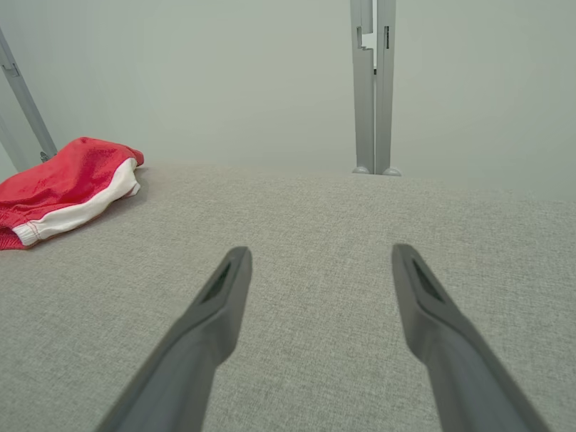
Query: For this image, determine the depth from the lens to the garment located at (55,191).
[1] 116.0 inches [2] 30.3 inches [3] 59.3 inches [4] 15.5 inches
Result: 4
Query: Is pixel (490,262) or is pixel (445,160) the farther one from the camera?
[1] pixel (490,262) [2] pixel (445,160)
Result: 2
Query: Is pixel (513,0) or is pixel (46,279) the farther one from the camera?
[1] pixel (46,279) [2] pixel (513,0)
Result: 2
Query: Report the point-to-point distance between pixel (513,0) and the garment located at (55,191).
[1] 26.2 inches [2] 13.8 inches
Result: 1
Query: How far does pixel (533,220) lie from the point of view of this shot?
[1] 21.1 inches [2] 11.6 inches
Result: 2
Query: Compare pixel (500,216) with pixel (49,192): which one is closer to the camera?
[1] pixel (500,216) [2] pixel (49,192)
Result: 1
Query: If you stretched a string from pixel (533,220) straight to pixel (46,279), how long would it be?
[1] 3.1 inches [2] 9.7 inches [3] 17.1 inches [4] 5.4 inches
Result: 3
